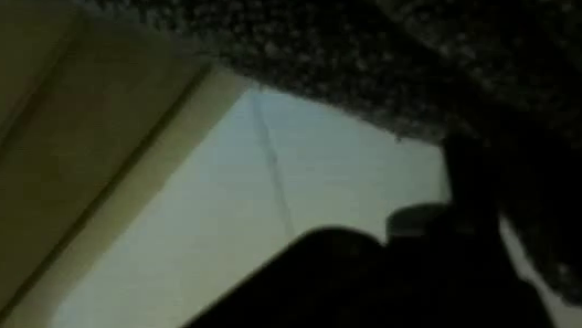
Quick one: depth of the point at (30, 284)? -> approx. 50.1 centimeters
The point at (256, 261) from the point at (21, 32), distance? -> approx. 13.2 centimeters
From the camera's point of view, is the point at (112, 101) or the point at (51, 253) farther away? -> the point at (51, 253)
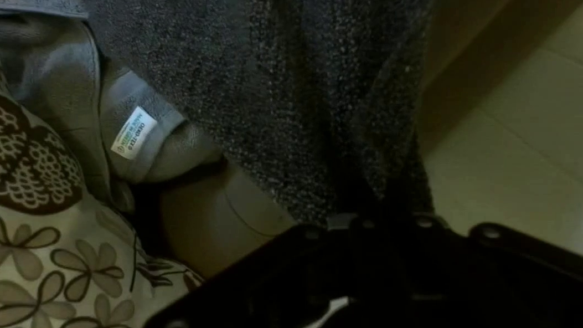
Quick one: depth of the point at (188, 197)? -> approx. 45.7 centimeters
The point at (106, 284) from the point at (529, 44), distance? -> approx. 43.6 centimeters
From the camera's point of view, is the point at (524, 143) or the point at (146, 181) farther away? -> the point at (146, 181)
